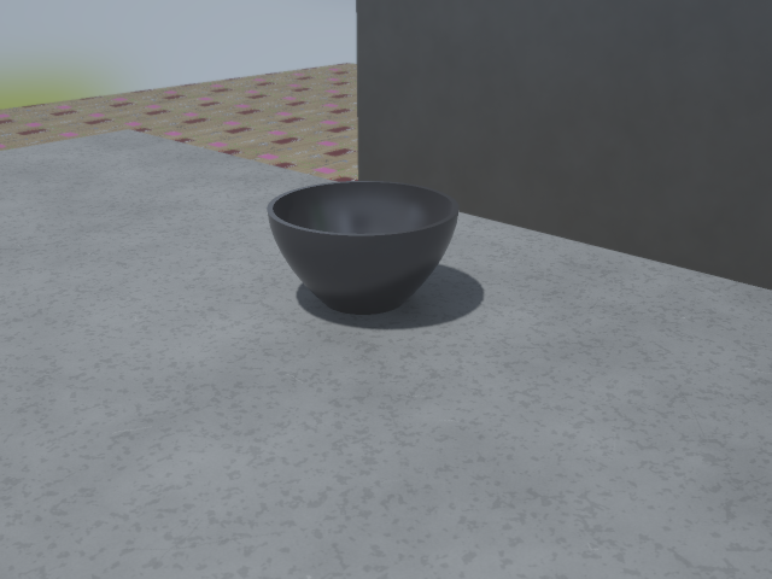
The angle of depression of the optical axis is 22 deg.
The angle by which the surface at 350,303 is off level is 51 deg.
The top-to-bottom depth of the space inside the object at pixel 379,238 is 1.9 in.
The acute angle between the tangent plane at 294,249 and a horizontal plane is 74 deg.
